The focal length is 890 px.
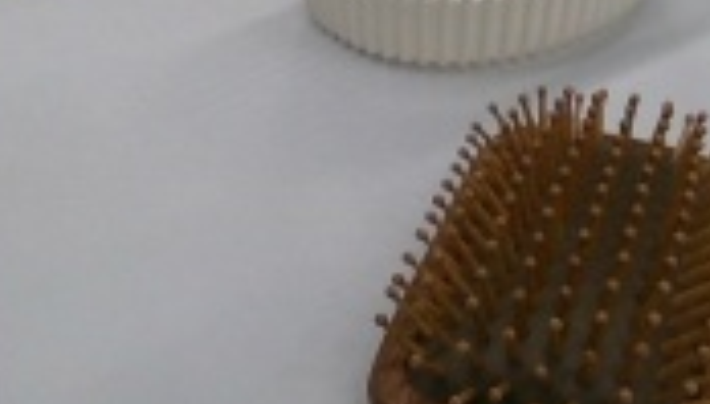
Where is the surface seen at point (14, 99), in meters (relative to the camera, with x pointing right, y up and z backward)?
(-0.133, 0.040, -0.338)

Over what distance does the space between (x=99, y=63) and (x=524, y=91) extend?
16.8 centimetres

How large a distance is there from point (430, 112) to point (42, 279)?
0.145 m

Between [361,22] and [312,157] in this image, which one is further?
[361,22]

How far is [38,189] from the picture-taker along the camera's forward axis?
0.296 meters

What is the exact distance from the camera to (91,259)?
0.884 feet

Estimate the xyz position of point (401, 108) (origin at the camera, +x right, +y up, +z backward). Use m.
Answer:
(0.016, 0.033, -0.322)

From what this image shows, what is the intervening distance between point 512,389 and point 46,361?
0.415 feet

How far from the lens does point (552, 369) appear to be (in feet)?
0.667

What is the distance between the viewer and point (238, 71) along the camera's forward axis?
0.346 m

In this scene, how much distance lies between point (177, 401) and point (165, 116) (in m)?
0.132

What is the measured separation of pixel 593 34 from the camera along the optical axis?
0.353 metres

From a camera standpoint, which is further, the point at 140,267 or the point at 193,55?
the point at 193,55

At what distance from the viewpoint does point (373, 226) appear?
0.275 m

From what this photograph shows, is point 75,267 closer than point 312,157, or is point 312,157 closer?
point 75,267

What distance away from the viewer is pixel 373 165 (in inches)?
11.75

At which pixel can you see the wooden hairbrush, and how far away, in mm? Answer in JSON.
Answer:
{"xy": [561, 365], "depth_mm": 204}

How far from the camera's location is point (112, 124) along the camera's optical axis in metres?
0.323
